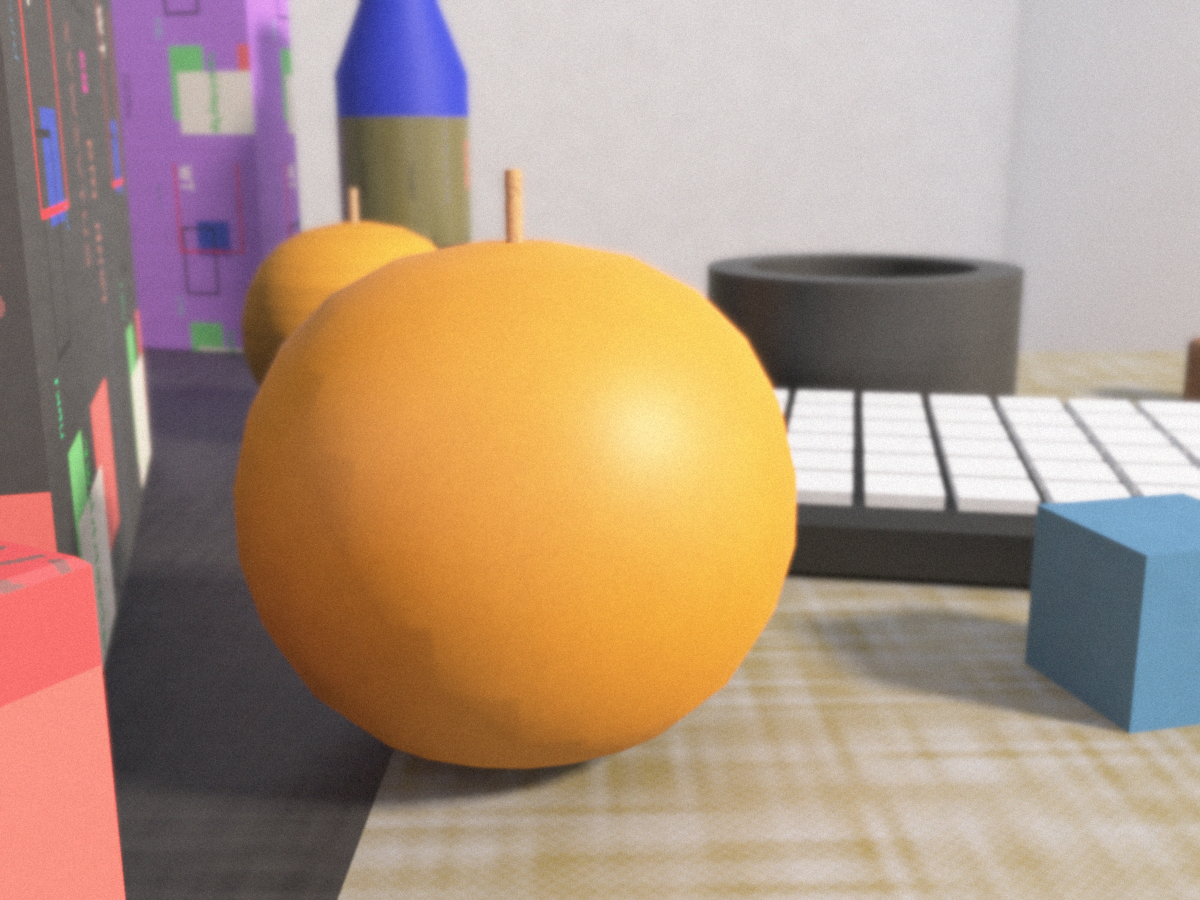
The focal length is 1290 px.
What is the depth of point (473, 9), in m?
3.13
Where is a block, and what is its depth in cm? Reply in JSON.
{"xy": [1120, 607], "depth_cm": 20.1}
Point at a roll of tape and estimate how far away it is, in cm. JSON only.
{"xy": [876, 321], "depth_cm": 38.7}
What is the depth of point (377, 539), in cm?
15.5
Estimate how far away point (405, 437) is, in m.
0.15
